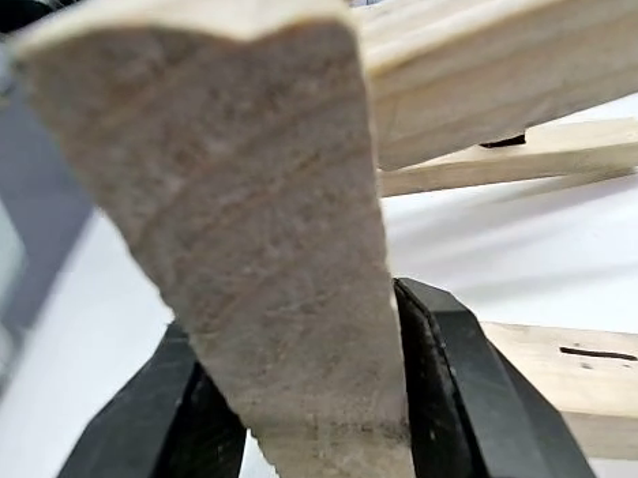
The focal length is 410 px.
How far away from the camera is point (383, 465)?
0.074 m

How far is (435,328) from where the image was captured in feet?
0.224

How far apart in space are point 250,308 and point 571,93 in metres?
0.067

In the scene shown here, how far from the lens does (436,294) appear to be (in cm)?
8.0

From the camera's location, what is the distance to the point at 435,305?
0.074m

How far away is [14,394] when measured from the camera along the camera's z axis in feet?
0.712

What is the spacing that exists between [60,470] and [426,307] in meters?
0.061

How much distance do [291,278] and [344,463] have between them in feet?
0.135

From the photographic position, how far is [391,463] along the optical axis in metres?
0.074

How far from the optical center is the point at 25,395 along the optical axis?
0.216m

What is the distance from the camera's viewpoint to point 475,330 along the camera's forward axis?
6.8cm

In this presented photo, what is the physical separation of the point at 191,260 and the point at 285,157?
0.058ft

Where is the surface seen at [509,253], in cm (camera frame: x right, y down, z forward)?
(10.6, 0.9, 23.3)

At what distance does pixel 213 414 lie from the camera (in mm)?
62

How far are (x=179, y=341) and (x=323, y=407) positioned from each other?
0.026 m

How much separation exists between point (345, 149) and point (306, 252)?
0.044ft

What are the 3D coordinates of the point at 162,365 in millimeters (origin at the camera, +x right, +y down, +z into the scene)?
(-24, 20, 63)

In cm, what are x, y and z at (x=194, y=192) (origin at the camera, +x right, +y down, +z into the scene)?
(-1.5, -0.5, 4.8)
